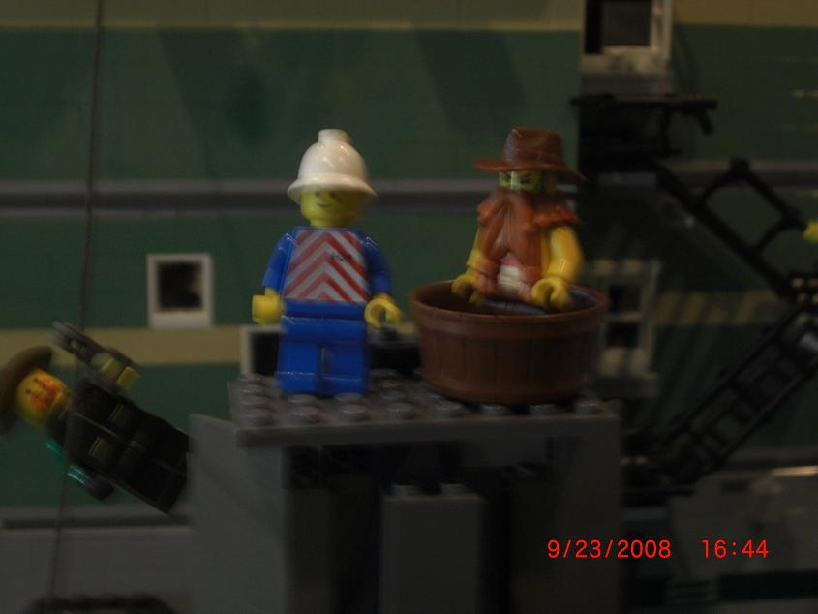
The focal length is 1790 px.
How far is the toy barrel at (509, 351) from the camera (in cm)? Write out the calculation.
Edges: (412, 315), (603, 325)
True size ≈ 3.4 cm
Size in pixels = sqrt((603 - 412)^2 + (325 - 315)^2) = 191 px
Distance = focal length * true size / size in pixels = 1790 * 3.4 / 191 = 31.9 cm
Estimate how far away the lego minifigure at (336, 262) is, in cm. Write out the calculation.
Edges: (308, 148), (362, 393)
True size ≈ 4.3 cm
Size in pixels = sqrt((362 - 308)^2 + (393 - 148)^2) = 251 px
Distance = focal length * true size / size in pixels = 1790 * 4.3 / 251 = 30.7 cm
